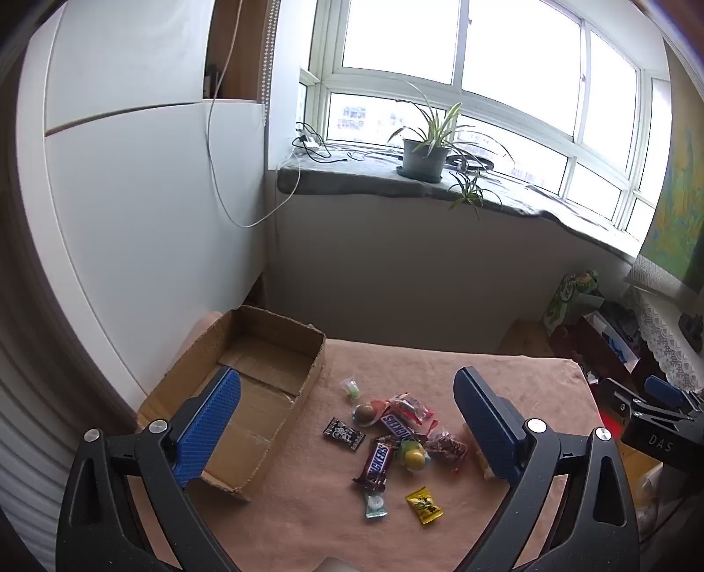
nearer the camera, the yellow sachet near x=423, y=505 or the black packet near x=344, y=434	yellow sachet
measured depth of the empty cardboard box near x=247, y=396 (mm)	347
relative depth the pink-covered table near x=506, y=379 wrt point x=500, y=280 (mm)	-422
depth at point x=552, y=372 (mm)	413
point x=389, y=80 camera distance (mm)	1064
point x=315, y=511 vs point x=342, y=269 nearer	point x=315, y=511
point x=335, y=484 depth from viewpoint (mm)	263
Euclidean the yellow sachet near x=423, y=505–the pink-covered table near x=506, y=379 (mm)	278
